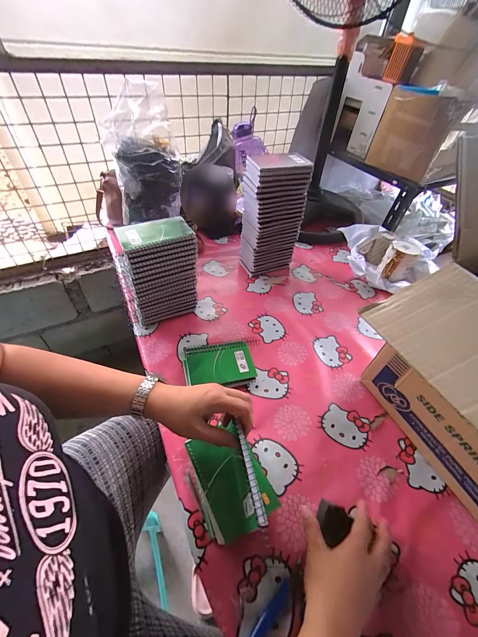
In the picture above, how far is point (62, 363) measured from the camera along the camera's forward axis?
13.93 inches

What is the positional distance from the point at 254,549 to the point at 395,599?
0.599 ft

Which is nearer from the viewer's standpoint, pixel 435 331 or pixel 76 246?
pixel 435 331

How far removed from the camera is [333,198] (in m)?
1.002

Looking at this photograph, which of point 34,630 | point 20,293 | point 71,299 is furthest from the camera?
point 71,299

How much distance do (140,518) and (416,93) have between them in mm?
1236

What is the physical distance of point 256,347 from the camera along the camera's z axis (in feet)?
1.918

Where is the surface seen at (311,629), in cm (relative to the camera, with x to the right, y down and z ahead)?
(7.0, 29.8, 25.7)

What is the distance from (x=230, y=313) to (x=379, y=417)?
380mm

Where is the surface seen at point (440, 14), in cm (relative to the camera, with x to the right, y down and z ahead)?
(69.6, -105.0, 92.8)

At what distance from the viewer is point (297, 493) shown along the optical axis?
412 mm

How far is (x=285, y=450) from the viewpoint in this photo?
45.5 cm

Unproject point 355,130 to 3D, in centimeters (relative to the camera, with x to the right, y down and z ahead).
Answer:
(43.8, -70.3, 100.7)

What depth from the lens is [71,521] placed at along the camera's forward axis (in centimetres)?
21.6

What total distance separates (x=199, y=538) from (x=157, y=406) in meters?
0.204

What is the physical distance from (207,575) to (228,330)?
16.07 inches

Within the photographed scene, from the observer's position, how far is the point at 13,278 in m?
0.948

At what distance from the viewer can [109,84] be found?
28.78 inches

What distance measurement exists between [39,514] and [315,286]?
700mm

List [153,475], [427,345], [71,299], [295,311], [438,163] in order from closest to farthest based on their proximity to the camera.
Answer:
1. [427,345]
2. [153,475]
3. [295,311]
4. [438,163]
5. [71,299]

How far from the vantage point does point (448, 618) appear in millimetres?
329

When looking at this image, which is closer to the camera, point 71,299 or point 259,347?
point 259,347

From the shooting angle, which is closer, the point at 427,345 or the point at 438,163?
the point at 427,345
